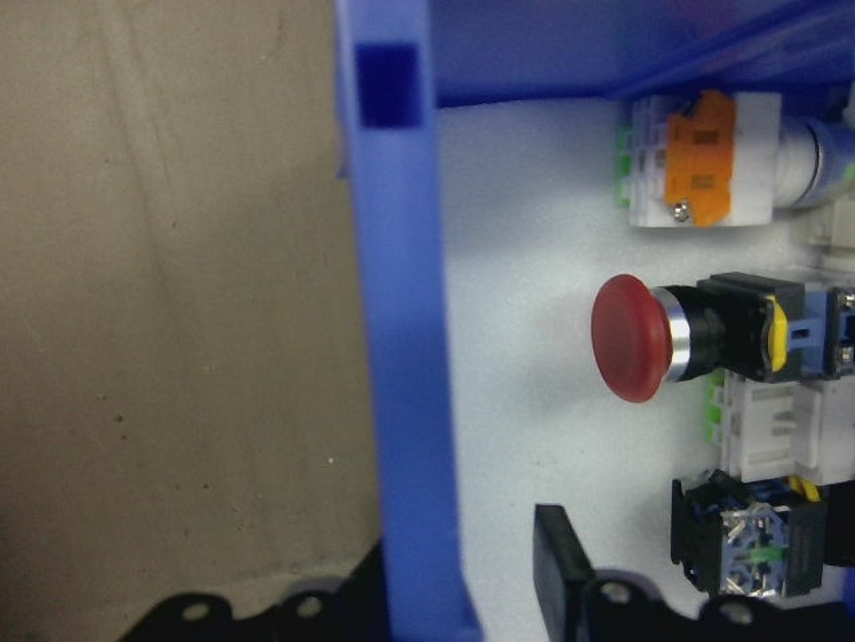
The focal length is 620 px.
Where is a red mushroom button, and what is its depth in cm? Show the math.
Position in the image: (639, 339)
Endpoints: (631, 276), (631, 401)
Span in pixels = 401 - 276 = 125 px
Physical span ≈ 4.4 cm
Distance = focal length · physical span / span in pixels = 620 · 4.4 / 125 = 21.8 cm
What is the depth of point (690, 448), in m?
0.256
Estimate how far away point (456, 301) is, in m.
0.236
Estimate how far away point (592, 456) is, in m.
0.253
